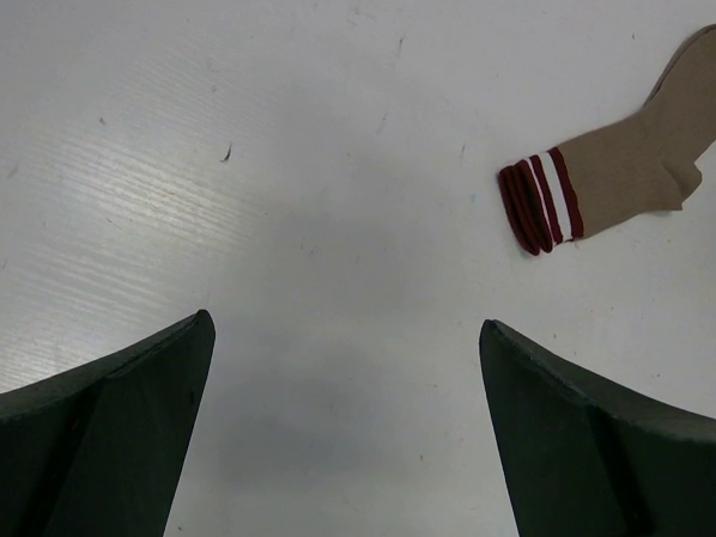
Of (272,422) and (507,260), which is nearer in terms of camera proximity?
(272,422)

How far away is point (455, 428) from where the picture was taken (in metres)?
0.337

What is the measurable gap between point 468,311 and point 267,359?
0.484 ft

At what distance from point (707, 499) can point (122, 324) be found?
27.6 centimetres

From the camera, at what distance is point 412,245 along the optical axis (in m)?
0.327

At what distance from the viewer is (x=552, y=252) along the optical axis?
1.203 ft

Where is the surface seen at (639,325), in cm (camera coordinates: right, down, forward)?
(24.4, 5.0, 39.8)

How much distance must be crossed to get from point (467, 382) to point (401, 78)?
221 millimetres

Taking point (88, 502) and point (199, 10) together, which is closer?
point (88, 502)

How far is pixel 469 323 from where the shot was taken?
34.2cm

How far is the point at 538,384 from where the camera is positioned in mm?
99

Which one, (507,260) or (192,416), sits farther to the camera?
(507,260)

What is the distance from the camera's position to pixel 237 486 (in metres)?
0.287

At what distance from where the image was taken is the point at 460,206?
339 mm

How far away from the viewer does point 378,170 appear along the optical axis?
1.045 ft

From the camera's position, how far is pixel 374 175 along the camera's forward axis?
317mm

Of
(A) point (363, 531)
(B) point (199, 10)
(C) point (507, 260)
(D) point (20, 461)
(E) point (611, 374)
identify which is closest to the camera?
(D) point (20, 461)

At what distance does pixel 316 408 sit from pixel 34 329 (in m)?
0.167

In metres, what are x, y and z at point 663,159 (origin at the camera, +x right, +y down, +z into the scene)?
(0.261, -0.093, 0.393)

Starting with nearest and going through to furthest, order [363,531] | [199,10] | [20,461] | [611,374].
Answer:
[20,461] < [199,10] < [363,531] < [611,374]

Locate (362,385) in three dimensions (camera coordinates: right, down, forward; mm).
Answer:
(3, 79, 314)

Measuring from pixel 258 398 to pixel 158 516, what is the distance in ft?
0.594

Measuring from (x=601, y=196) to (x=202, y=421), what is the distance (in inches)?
13.37
